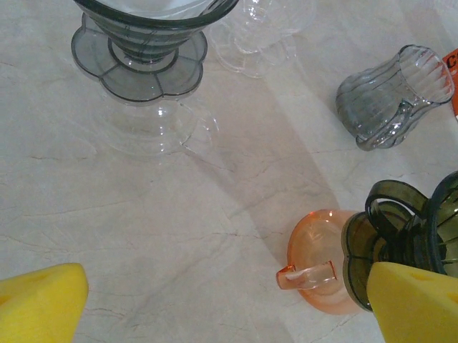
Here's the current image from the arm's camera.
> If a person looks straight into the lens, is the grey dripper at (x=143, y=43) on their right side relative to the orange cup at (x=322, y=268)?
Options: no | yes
yes
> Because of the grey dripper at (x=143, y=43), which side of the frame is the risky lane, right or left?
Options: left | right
left
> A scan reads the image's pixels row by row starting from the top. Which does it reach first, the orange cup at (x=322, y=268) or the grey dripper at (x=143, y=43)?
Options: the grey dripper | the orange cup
the grey dripper
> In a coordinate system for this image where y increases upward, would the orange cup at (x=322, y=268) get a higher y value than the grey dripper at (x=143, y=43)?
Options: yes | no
no
